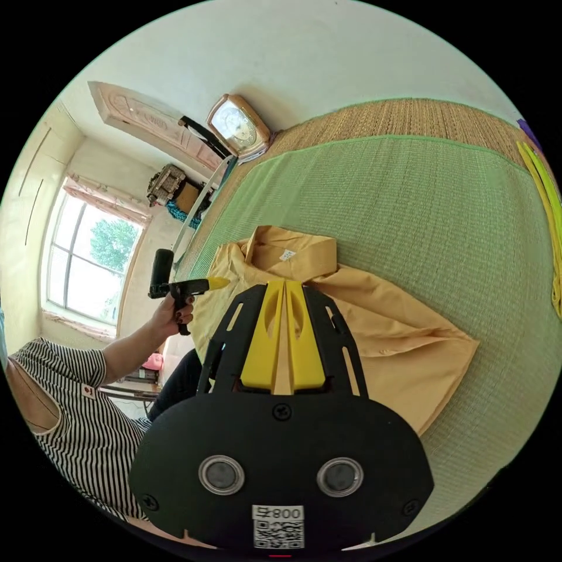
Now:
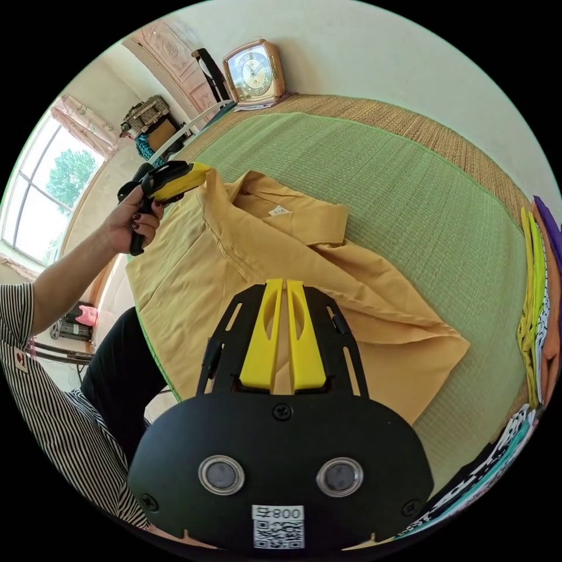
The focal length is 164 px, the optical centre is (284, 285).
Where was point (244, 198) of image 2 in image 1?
[261, 248]
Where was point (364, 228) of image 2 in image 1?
[356, 249]
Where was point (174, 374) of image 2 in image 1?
hidden
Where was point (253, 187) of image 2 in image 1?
[265, 237]
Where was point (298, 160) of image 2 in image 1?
[294, 202]
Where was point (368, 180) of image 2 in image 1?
[353, 200]
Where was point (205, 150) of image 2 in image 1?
[226, 210]
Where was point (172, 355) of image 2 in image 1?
hidden
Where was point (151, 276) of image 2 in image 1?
[203, 324]
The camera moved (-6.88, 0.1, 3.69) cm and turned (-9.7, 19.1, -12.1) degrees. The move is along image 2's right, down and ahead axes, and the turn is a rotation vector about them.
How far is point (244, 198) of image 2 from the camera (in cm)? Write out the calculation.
Same point in image 1: (261, 248)
Lens distortion: too large to triangulate
Depth ≈ 27.9 cm
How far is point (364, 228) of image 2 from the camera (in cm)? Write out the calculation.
Same point in image 1: (356, 249)
Lens distortion: too large to triangulate
Depth ≈ 20.4 cm
